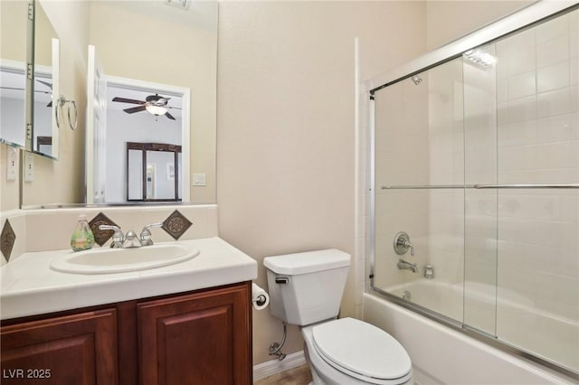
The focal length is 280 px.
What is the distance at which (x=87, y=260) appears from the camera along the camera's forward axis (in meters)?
1.04

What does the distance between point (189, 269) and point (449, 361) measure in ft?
4.27

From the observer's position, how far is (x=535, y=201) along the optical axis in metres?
1.57

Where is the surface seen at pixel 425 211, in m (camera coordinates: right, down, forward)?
(0.97, 0.13, 2.01)

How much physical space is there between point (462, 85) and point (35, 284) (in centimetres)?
218

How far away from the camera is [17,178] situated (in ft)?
3.23

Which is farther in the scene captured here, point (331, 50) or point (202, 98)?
point (331, 50)

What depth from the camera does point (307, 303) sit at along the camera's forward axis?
142 centimetres

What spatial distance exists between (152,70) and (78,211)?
2.32 ft

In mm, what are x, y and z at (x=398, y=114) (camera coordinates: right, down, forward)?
(745, -535, 1933)

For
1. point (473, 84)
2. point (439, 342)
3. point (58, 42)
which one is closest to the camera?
point (58, 42)

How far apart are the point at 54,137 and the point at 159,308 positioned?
0.83 metres

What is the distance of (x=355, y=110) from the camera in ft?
6.18

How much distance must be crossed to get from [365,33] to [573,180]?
4.82 feet

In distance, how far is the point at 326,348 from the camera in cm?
120

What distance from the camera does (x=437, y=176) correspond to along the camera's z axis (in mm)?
2000

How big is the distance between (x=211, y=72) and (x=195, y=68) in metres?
0.07

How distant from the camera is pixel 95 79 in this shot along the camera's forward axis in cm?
124

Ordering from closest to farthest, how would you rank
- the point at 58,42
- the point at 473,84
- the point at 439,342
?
the point at 58,42 < the point at 439,342 < the point at 473,84

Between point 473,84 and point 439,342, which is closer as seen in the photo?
point 439,342

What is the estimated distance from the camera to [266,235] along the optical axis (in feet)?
5.18

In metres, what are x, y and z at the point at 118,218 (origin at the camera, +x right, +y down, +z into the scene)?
(-0.74, 0.11, 1.23)

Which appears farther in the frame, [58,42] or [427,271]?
[427,271]
